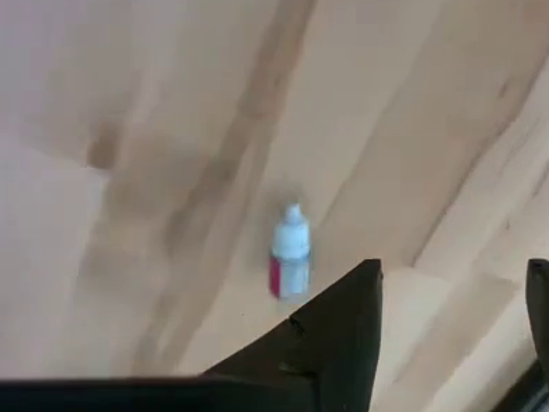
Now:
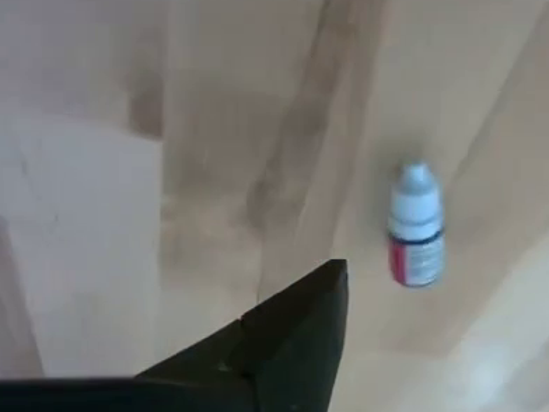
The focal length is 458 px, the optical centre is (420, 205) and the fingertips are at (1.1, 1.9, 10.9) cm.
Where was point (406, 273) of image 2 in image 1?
[281, 288]
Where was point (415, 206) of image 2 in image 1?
[291, 235]
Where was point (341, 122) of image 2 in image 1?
[245, 174]
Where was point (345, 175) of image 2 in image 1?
[243, 212]
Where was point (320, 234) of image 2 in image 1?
[217, 256]
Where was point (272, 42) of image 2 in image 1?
[206, 118]
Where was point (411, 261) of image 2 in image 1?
[285, 278]
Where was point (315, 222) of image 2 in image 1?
[215, 246]
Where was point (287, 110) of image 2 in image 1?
[208, 163]
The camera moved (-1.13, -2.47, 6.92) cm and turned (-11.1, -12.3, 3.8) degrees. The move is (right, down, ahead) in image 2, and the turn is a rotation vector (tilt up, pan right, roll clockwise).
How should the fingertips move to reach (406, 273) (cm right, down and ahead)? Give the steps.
Match in image 1: (281, 288)
Lens distortion: small
With the camera's turn undone = (281, 288) rotated by (11.1, 12.3, -3.8) degrees = (387, 202)
Shift in y = 202 - 273 = -71 px
Pixels from centre = 202 - 205 = -3 px
Depth = (focal length × move down - pixels from centre × move ahead) / shift = (458 × (-2.47) - (-3) × 6.92) / (-71) = (-1131.26 - (-20.76)) / (-71) = -1110.5 / (-71) = 15.6 cm
Right of the camera = (x - centre x) × depth / focal length = (406 - 420) × 15.6 / 458 = -0.5 cm
Down from the camera = (y - centre y) × depth / focal length = (273 - 205) × 15.6 / 458 = 2.3 cm
Offset = (right, down, depth) - fingertips = (-0.5, 2.3, 15.6) - (1.1, 1.9, 10.9) = (-1.6, 0.4, 4.7) cm
Between the fingers? no
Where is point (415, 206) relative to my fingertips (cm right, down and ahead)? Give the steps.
Match in image 1: (291, 235)
Lens distortion: small
With the camera's turn undone = (291, 235) rotated by (11.1, 12.3, -3.8) degrees = (392, 151)
Shift in y = 151 - 206 = -55 px
Pixels from centre = 151 - 205 = -54 px
Depth = (focal length × move down - pixels from centre × move ahead) / shift = (458 × (-2.47) - (-54) × 6.92) / (-55) = (-1131.26 - (-373.68)) / (-55) = -757.58 / (-55) = 13.8 cm
Right of the camera = (x - centre x) × depth / focal length = (415 - 420) × 13.8 / 458 = -0.2 cm
Down from the camera = (y - centre y) × depth / focal length = (206 - 205) × 13.8 / 458 = 0.0 cm
Offset = (right, down, depth) - fingertips = (-0.2, 0.0, 13.8) - (1.1, 1.9, 10.9) = (-1.3, -1.9, 2.9) cm
Between the fingers? no
